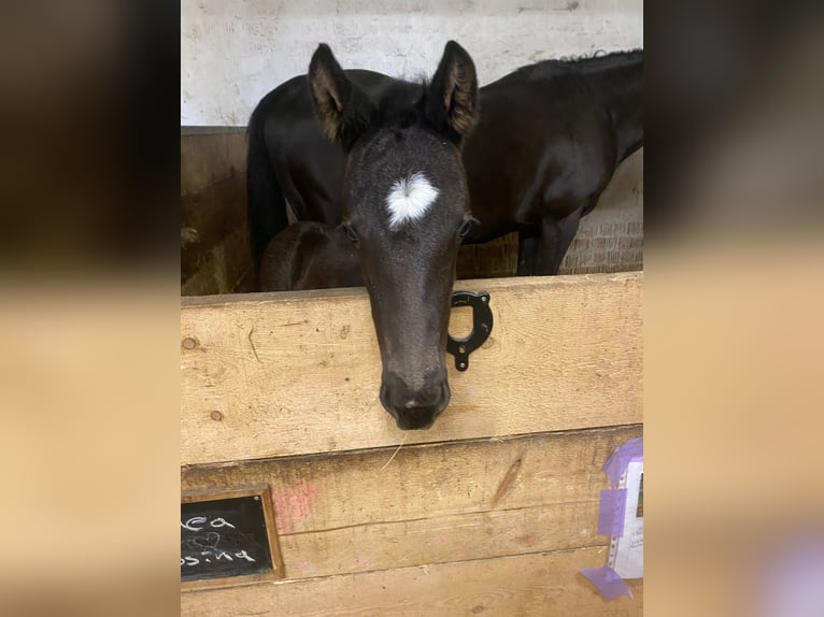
1. Give me the depth of the dark brown horse @ (502, 157). Report lengths in feet.
around 6.5 feet
2. which of point (618, 80) and point (472, 361) does the camera see from farther away
point (618, 80)
3. What's the spatial distance between the dark brown horse @ (502, 157) and point (618, 80), in feet?
around 1.6 feet
